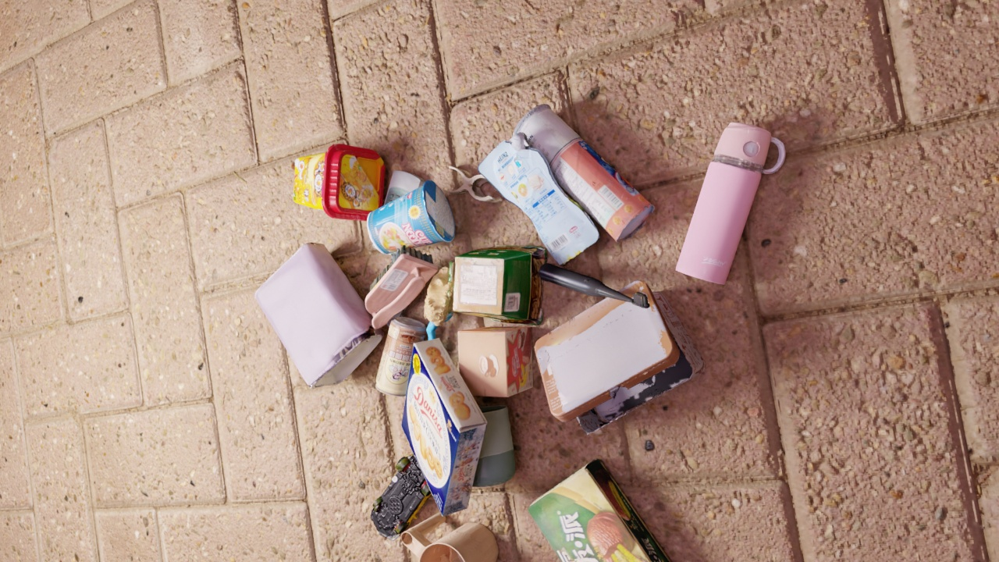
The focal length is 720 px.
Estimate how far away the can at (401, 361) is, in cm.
113.4
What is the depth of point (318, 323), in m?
1.129
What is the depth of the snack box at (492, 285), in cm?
103.1
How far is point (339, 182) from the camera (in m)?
1.101
